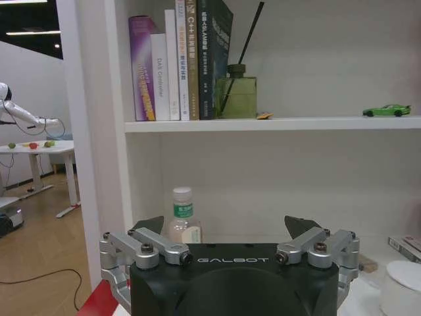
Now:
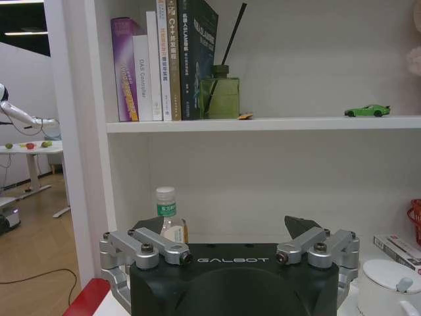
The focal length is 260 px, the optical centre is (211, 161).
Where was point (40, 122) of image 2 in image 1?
[43, 121]
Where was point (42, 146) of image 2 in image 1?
[45, 146]
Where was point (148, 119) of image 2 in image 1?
[165, 118]
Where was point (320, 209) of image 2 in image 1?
[333, 209]
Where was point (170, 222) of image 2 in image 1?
[186, 222]
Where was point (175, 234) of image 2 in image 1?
[192, 235]
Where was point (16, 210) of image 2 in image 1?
[19, 210]
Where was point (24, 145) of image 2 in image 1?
[27, 144]
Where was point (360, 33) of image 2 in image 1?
[376, 33]
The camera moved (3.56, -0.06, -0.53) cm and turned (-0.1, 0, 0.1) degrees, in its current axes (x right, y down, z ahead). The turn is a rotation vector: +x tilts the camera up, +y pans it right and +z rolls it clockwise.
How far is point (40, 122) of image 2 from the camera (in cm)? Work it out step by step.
Match in image 1: (43, 121)
Lens distortion: small
Corrected for the turn = (43, 121) rotated by (0.1, 0, -0.1) degrees = (43, 121)
Disparity in x = 43 − 40 = 3 px, too small to triangulate
Estimated depth ≈ 263.1 cm
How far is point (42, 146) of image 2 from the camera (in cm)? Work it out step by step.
Match in image 1: (45, 146)
Lens distortion: small
Corrected for the turn = (45, 146) rotated by (0.1, 0, -0.1) degrees = (45, 146)
Disparity in x = 45 − 42 = 3 px, too small to triangulate
Estimated depth ≈ 306.2 cm
